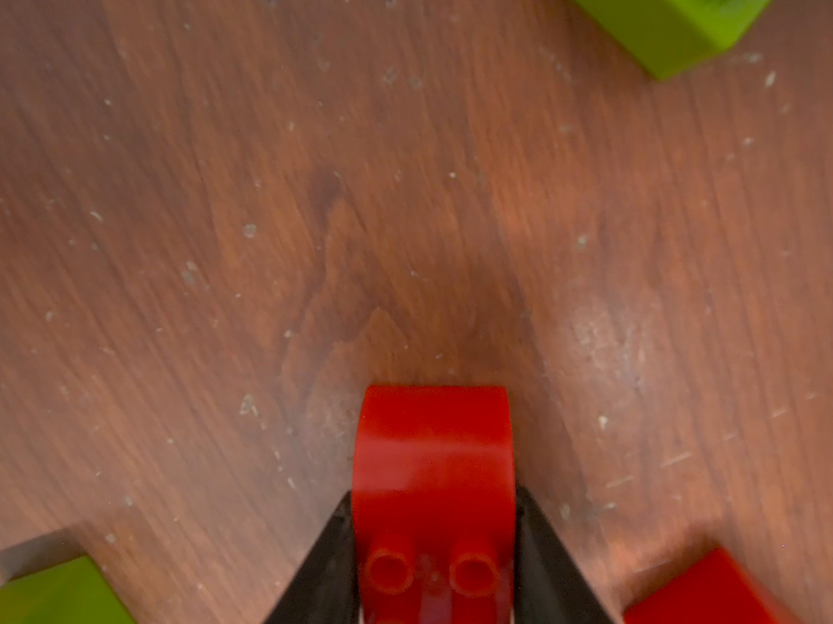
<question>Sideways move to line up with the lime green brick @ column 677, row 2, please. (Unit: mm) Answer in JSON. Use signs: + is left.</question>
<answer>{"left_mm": -33}</answer>
